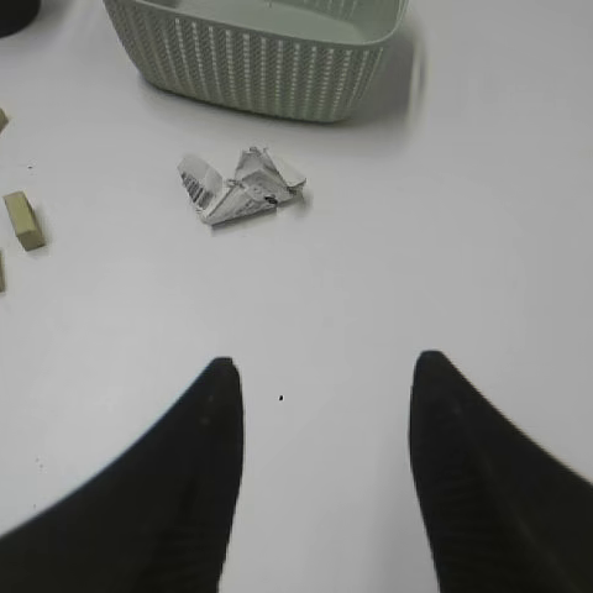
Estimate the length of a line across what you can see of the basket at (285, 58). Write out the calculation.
True span ≈ 17.8 cm
Opposite edges: (132, 61), (383, 61)
Span in pixels = 383 - 132 = 251 px
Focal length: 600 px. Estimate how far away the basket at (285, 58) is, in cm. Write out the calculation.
Distance = focal length · true span / span in pixels = 600 · 17.8 / 251 = 42.5 cm
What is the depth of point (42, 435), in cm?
33.6
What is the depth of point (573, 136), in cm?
49.0
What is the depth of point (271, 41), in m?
0.384
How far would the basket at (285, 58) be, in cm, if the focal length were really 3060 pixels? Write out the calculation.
Distance = focal length · true span / span in pixels = 3060 · 17.8 / 251 = 217.0 cm
